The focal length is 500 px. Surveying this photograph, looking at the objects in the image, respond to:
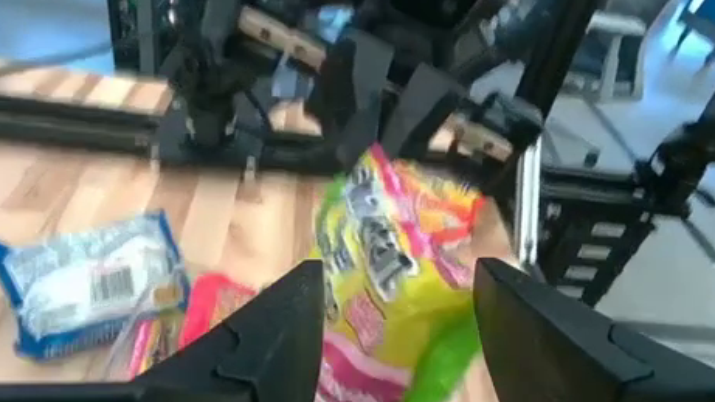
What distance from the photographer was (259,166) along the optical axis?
597 mm

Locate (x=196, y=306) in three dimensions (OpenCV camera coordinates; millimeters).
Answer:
(-90, 59, 281)

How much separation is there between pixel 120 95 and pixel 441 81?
560mm

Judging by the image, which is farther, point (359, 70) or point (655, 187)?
point (655, 187)

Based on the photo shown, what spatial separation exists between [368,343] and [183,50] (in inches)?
17.59

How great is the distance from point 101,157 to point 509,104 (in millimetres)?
481

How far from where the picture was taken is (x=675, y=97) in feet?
11.010

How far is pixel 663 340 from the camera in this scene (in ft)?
5.260

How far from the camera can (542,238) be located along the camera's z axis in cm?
68.8

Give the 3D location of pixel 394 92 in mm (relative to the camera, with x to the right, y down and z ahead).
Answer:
(21, -61, 279)

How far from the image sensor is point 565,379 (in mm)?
71

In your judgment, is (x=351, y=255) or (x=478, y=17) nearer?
(x=351, y=255)

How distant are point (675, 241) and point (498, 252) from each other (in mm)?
1893

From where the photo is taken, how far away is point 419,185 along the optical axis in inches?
22.50

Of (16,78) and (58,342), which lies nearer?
(58,342)

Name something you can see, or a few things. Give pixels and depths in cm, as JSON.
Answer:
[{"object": "packet", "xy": [382, 259], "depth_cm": 13.7}]

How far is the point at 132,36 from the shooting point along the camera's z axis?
2262mm

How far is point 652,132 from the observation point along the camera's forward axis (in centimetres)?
285.2
